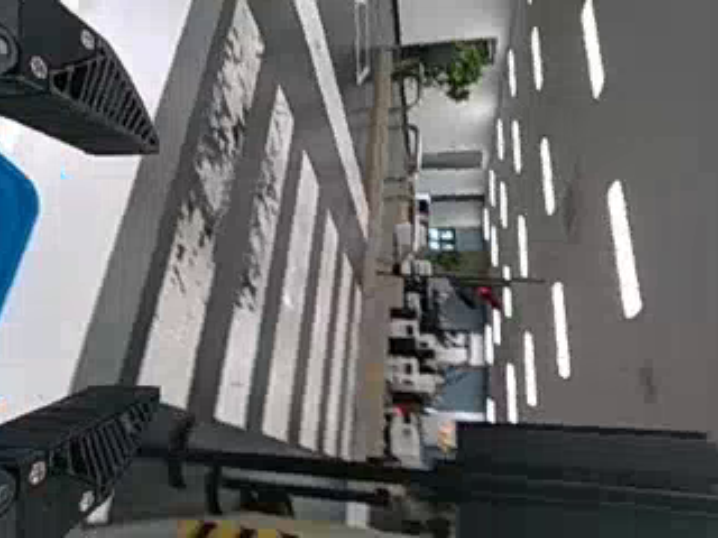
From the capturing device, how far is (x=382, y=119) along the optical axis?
7.742 meters

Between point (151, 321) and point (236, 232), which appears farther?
point (236, 232)

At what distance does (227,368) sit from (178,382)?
1.629 feet

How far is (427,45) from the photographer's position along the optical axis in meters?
9.179

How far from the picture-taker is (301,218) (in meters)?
3.926

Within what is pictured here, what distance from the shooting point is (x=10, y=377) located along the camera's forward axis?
41.2 cm

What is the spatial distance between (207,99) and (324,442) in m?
3.571

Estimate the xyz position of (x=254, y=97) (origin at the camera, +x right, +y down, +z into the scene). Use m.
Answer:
(-0.647, -1.059, 2.959)

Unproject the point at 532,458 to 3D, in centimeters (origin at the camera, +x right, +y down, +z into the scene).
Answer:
(49.0, 53.9, 141.3)

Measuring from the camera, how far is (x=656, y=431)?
1.468 metres

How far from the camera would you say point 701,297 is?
321.1 cm

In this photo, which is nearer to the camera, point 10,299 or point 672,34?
point 10,299

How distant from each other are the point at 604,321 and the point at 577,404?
1377mm

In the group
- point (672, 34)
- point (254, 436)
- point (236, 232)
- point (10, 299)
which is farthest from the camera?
point (672, 34)

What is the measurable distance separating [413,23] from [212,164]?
7.927 metres

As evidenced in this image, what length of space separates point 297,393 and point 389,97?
5.906m

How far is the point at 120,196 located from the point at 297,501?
384.3 cm

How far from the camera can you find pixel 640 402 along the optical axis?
13.466 ft

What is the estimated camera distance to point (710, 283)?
10.223 feet

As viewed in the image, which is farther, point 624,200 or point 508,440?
point 624,200

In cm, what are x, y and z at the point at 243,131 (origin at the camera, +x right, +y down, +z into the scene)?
(-67.1, -79.7, 277.0)

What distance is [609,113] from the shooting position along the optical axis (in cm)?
494.8

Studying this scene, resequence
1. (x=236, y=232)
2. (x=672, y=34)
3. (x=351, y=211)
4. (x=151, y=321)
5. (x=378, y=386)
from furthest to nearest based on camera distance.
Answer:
1. (x=378, y=386)
2. (x=351, y=211)
3. (x=672, y=34)
4. (x=236, y=232)
5. (x=151, y=321)
